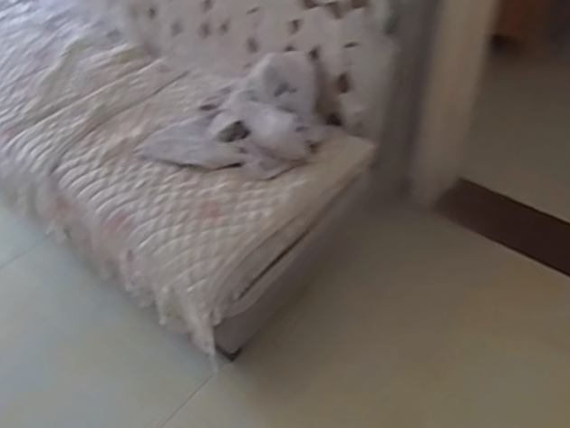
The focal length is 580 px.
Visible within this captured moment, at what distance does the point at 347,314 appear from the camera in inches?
68.42

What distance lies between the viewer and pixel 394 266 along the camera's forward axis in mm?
1741

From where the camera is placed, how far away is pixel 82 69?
74.06 inches

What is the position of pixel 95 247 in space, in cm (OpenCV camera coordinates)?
(-54.4, 9.4, 166.4)

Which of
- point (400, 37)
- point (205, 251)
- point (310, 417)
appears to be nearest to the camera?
point (205, 251)

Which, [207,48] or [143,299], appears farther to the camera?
[207,48]

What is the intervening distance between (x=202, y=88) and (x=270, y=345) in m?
0.826

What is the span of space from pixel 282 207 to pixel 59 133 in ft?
2.369

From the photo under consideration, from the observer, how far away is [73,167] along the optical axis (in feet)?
5.220

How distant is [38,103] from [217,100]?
1.917ft

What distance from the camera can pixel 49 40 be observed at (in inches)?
81.81

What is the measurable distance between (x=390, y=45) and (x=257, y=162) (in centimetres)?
47.5

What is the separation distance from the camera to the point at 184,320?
154.1 centimetres

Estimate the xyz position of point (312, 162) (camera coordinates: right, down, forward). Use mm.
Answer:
(72, -139, 1572)

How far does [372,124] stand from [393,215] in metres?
0.347

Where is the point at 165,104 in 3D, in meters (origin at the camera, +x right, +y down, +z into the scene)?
(-0.383, -0.347, 1.810)

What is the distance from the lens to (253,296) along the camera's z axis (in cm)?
140.8

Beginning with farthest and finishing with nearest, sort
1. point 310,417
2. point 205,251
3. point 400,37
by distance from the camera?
point 310,417 → point 400,37 → point 205,251

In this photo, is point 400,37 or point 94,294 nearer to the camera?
point 400,37

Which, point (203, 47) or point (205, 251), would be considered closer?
point (205, 251)

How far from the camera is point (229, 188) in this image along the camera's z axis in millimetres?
1528

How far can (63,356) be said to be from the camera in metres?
1.755

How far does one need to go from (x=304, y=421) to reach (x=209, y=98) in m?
0.949
